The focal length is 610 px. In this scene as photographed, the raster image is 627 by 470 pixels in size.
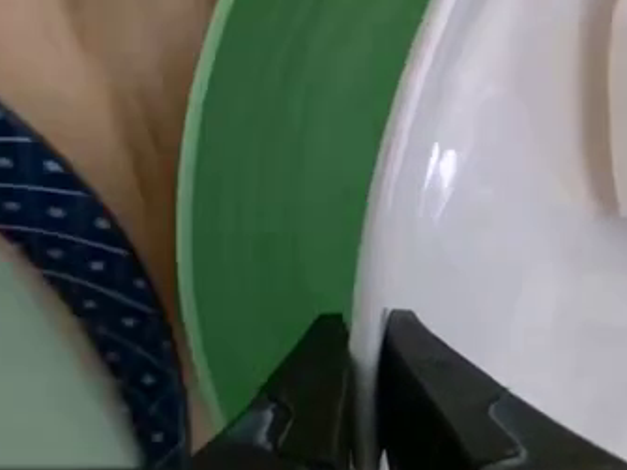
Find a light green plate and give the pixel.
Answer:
(277, 184)

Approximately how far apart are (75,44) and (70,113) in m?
0.02

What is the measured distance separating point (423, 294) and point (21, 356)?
3.74 inches

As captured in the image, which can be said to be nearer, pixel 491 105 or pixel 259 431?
pixel 259 431

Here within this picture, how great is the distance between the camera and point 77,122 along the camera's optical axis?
153mm

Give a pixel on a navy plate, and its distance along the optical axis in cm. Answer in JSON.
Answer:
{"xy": [34, 167], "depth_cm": 13.6}

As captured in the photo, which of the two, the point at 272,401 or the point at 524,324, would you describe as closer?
the point at 272,401

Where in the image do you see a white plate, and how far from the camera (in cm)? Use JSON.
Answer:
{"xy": [594, 373], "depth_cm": 15.6}

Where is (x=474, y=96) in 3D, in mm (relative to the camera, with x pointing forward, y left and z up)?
(117, -31, 27)

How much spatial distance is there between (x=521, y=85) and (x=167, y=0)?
0.301 feet

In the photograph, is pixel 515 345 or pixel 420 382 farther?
pixel 515 345

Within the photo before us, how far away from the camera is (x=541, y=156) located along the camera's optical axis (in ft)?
0.43

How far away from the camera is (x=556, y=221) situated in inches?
5.41

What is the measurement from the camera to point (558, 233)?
138mm

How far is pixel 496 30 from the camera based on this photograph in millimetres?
117

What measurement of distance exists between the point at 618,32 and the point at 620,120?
20 millimetres

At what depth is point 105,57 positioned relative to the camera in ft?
0.51

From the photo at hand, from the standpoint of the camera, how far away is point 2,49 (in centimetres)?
14.6

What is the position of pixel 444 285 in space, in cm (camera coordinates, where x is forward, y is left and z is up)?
(11.9, -2.6, -1.0)

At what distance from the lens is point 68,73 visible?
0.15m
